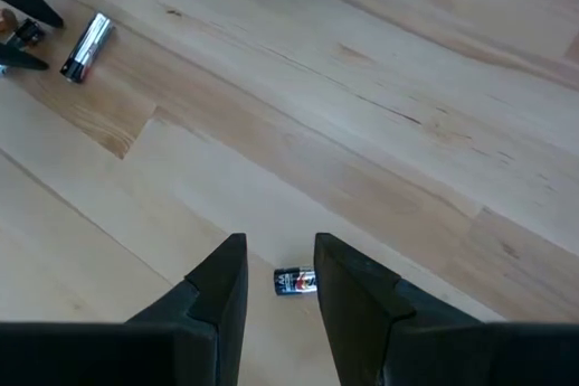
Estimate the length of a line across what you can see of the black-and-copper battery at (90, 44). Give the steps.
Actual size ≈ 5.0 cm
Edge pixels: (69, 80), (107, 16)
Apparent size = √((107 − 69)² + (80 − 16)²) = 74 px
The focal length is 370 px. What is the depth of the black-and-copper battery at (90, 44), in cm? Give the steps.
Depth = focal length × actual size ÷ apparent size = 370 × 5.0 ÷ 74 = 25.0 cm
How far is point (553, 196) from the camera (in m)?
0.179
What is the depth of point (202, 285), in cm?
7.3
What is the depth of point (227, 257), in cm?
8.8
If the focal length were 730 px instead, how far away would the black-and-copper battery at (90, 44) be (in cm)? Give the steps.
Depth = focal length × actual size ÷ apparent size = 730 × 5.0 ÷ 74 = 49.3 cm
